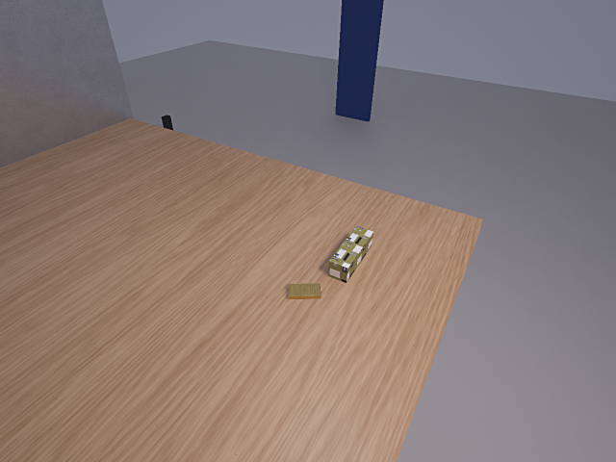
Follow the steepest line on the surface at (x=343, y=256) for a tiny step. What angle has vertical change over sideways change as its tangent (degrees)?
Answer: 0
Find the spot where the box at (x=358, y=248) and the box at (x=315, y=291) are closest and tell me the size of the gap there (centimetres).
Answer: 3.1
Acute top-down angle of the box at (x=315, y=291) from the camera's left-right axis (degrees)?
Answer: 2
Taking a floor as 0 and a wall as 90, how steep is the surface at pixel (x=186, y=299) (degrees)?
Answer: 0
